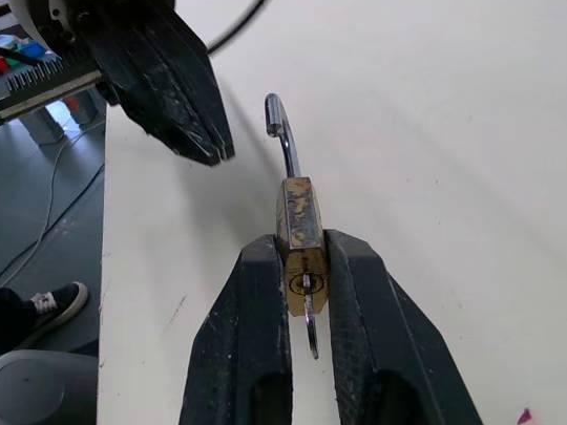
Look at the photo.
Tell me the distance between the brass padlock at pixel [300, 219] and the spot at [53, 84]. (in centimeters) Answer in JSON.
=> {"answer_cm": 10.6}
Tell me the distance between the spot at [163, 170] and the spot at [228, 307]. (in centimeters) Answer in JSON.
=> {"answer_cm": 21.3}
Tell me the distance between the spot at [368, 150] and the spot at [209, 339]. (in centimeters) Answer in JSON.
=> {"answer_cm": 19.6}
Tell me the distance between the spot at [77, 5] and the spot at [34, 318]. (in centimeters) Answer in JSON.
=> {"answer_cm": 104.7}
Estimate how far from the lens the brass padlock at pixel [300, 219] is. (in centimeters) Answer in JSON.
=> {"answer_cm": 9.8}
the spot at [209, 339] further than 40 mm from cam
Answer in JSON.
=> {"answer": true}
